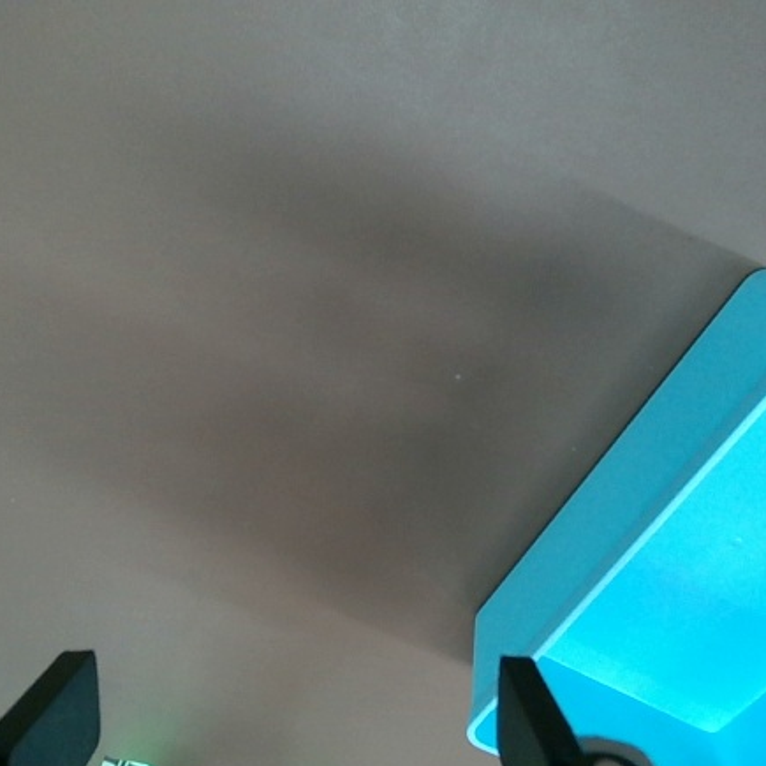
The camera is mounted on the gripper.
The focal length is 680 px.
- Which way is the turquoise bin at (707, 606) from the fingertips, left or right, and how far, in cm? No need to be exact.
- That's 26 centimeters to the right.
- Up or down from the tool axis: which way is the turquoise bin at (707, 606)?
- You'd move down.
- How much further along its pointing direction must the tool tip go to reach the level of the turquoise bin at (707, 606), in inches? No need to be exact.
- About 12 inches along the axis.
